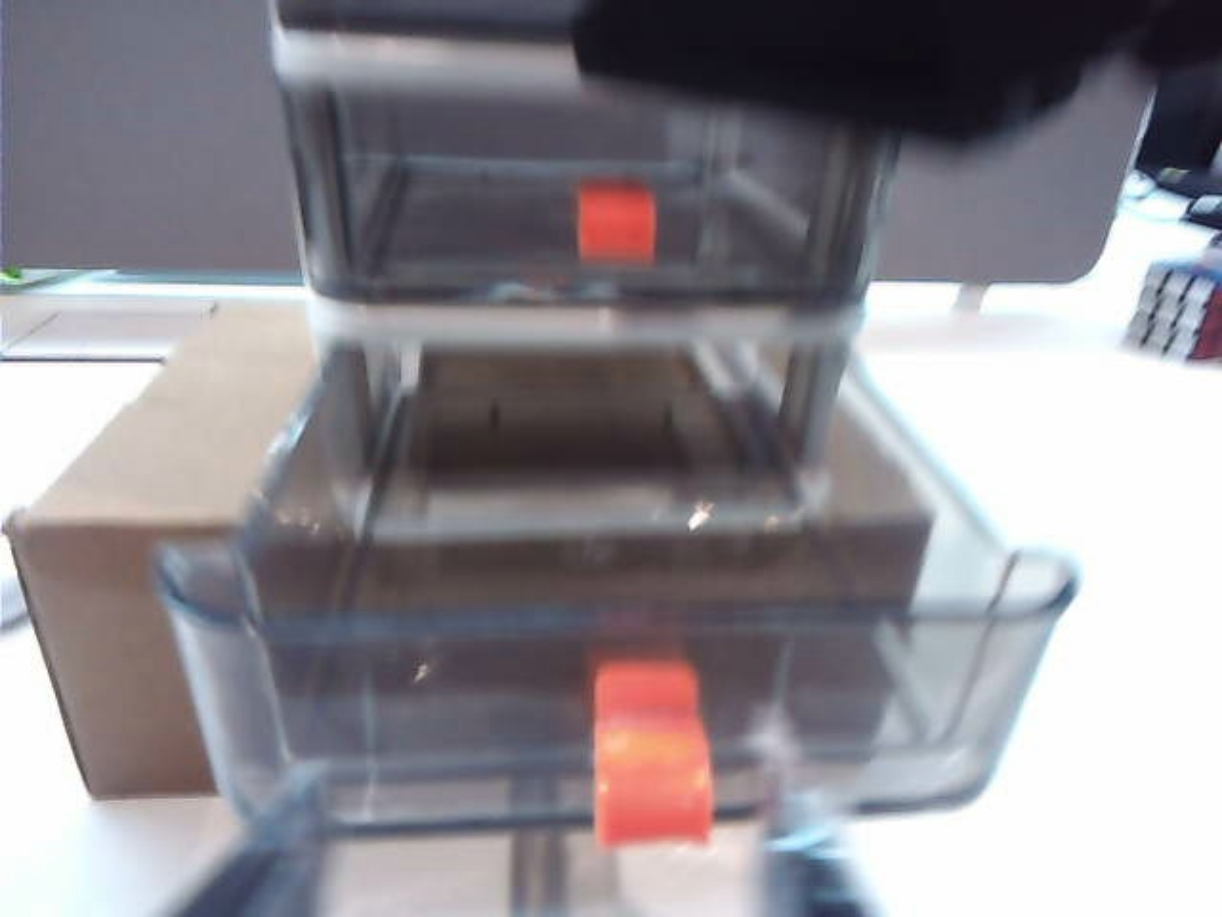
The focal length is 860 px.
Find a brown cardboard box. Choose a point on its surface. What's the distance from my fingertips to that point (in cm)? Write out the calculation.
Where the fingertips would meet: at (542, 808), depth: about 9.5 cm
Brown cardboard box: at (113, 556), depth: about 21.1 cm
Ahead = object depth - fingertip depth = 21.1 - 9.5 = 11.6 cm
Right of the fingertips: about -11.5 cm
Down from the fingertips: about -1.5 cm
Total distance = sqrt(ahead^2 + right^2 + down^2) = sqrt(11.6^2 + (-11.5)^2 + (-1.5)^2) = 16.4 cm
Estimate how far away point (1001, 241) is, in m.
0.654
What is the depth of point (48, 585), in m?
0.213
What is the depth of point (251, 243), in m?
0.623
